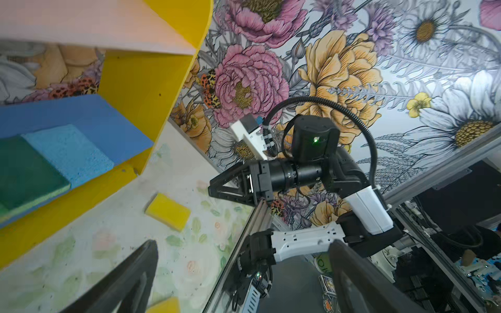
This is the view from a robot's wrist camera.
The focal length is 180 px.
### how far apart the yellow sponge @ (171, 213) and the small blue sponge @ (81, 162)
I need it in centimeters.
26.2 cm

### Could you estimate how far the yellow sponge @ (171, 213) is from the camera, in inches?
20.6 in

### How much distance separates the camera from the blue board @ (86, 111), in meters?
0.420 m

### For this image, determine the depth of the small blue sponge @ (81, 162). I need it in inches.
13.1 in

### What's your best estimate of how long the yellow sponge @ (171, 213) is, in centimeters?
11.4 cm

